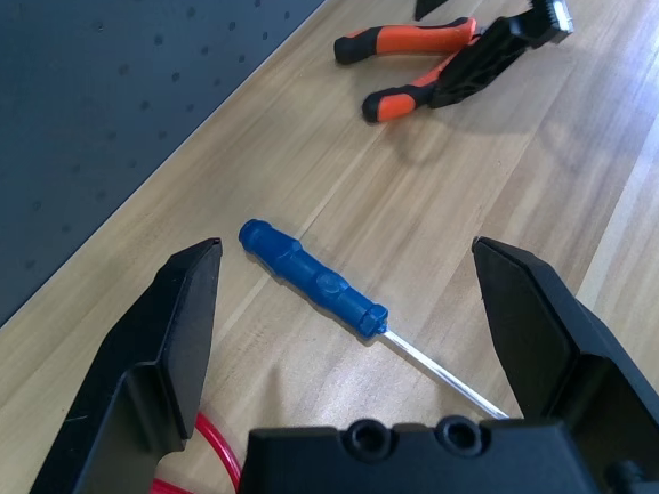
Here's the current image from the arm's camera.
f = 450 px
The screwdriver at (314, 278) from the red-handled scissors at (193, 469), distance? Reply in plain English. It's about 10.2 cm.
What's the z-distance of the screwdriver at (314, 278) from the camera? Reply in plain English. Estimated at 21.7 cm.
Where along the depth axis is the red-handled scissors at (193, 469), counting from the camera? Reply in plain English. The depth is 20.5 cm.
